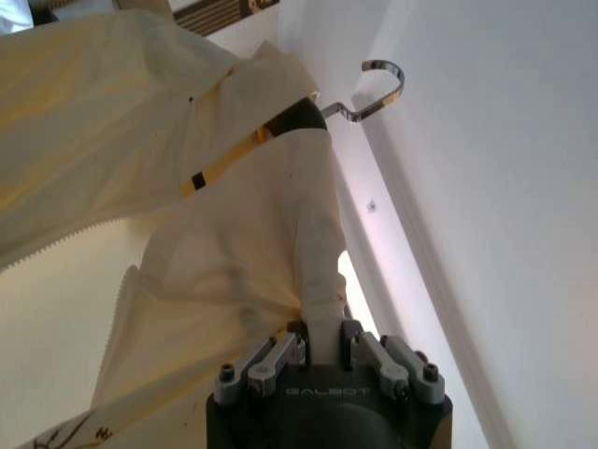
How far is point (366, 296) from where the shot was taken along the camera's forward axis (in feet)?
11.611

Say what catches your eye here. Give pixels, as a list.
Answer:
- clothes (121, 140)
- white hanger (352, 116)
- chrome hook (393, 96)

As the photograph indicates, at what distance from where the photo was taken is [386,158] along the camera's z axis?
2.641 meters

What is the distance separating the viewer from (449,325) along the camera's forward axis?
2.535 metres

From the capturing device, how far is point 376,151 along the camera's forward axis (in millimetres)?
2638

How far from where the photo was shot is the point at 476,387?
2.519 metres

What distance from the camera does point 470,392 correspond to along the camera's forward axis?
2.484 metres

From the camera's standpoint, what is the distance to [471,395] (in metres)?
2.487

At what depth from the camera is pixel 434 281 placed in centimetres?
257.4
